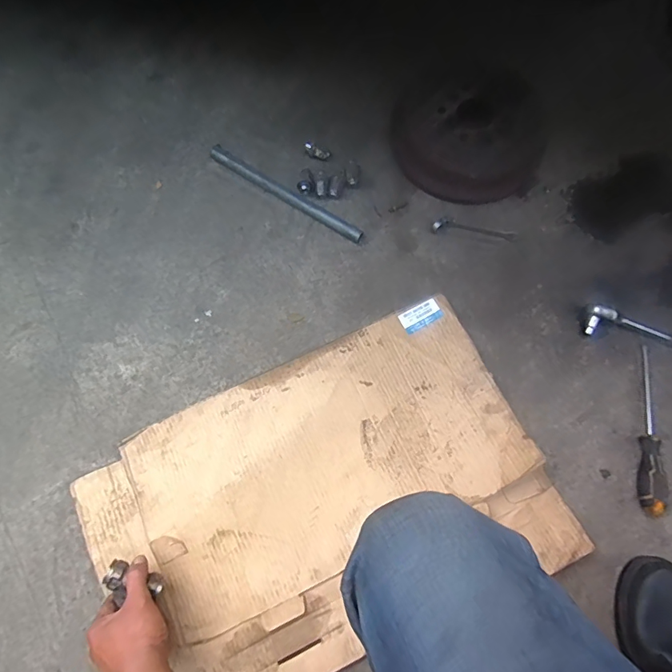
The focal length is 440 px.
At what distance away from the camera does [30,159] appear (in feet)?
2.675

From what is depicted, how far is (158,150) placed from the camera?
816 mm

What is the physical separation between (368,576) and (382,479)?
0.304m

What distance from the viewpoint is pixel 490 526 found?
0.344 metres

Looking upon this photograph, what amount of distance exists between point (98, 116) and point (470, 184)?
719mm

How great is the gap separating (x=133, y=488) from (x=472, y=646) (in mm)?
520

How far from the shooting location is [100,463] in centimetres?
65.1

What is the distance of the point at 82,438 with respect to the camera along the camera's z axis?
2.181 feet

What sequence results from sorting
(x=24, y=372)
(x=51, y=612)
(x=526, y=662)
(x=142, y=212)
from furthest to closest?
1. (x=142, y=212)
2. (x=24, y=372)
3. (x=51, y=612)
4. (x=526, y=662)

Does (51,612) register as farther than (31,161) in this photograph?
No

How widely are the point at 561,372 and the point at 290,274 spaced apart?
0.465 m

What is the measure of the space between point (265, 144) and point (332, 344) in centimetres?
41.0

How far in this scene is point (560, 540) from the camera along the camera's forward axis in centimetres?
59.2

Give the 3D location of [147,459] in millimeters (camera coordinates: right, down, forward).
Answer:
(-278, 181, 643)

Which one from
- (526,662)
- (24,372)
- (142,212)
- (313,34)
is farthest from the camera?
(313,34)

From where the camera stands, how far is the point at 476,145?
2.420 ft

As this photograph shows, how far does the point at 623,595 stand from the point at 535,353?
345 millimetres

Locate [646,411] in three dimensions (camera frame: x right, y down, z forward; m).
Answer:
(0.478, 0.116, 0.673)

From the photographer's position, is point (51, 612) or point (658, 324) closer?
point (51, 612)

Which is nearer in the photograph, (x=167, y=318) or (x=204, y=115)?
(x=167, y=318)

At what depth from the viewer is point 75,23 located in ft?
2.914

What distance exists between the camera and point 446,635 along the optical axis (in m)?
0.282

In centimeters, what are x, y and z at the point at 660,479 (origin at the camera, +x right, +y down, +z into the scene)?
(46.1, 20.4, 62.1)
